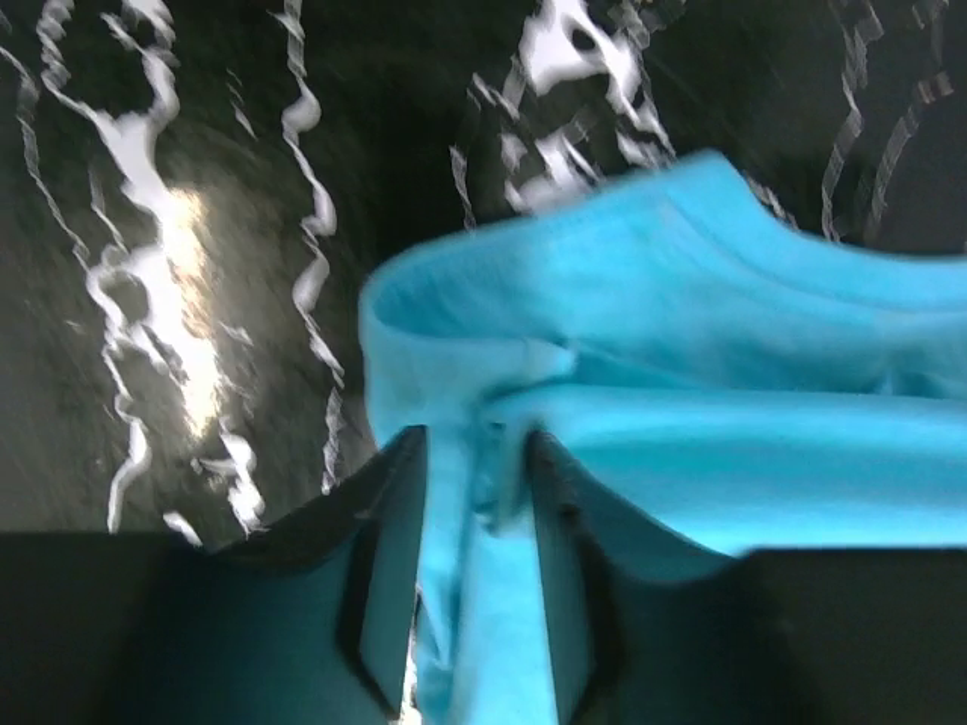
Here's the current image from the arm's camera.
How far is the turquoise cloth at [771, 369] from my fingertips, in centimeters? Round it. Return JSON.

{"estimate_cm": 9}

